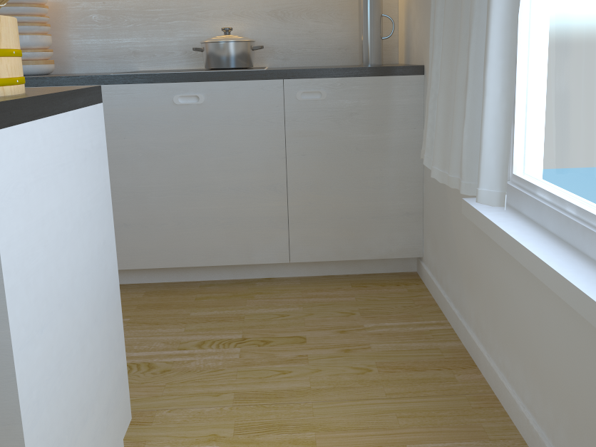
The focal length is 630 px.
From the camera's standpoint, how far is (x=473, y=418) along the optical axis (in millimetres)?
1791

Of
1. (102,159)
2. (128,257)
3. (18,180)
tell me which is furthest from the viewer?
(128,257)

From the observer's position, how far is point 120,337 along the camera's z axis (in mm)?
1578

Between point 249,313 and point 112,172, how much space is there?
847mm

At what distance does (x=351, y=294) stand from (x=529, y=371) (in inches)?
44.8

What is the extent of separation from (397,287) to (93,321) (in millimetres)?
1656

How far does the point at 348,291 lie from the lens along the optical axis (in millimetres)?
2751

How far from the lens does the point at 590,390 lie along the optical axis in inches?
51.7

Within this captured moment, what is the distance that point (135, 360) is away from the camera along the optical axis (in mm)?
2198

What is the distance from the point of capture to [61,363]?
1169 millimetres

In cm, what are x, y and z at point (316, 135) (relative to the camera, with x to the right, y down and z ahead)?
(8, -38, 269)

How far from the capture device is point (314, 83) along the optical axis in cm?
263

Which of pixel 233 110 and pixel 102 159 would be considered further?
pixel 233 110

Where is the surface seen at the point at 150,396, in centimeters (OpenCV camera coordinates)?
(-45, 52, 196)

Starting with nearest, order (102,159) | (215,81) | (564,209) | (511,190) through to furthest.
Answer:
1. (102,159)
2. (564,209)
3. (511,190)
4. (215,81)

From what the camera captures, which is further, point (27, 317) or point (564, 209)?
point (564, 209)

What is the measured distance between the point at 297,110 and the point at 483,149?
1.20 m

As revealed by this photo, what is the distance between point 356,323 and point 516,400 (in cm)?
79

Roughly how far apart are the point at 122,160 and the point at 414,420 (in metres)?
1.62

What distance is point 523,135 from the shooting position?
1.82 metres

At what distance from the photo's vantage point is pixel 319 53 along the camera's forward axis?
3172 mm

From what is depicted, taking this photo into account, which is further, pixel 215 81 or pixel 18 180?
pixel 215 81

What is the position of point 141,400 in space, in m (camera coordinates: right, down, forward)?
(-0.47, 0.53, 1.95)
